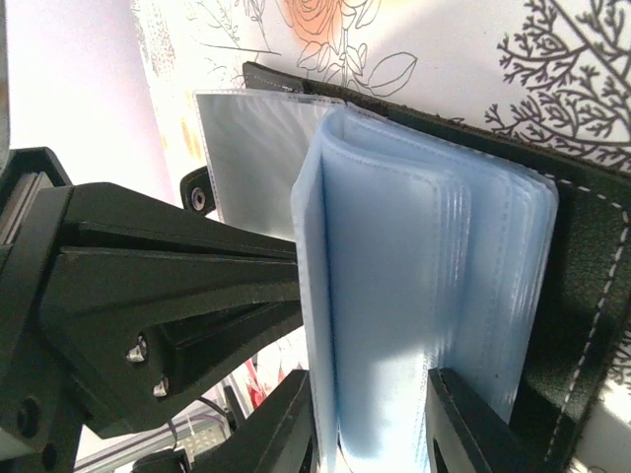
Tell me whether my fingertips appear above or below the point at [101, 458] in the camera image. Above.
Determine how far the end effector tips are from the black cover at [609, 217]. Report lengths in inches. Roughly 2.4 inches.
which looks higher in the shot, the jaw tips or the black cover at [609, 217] The black cover at [609, 217].
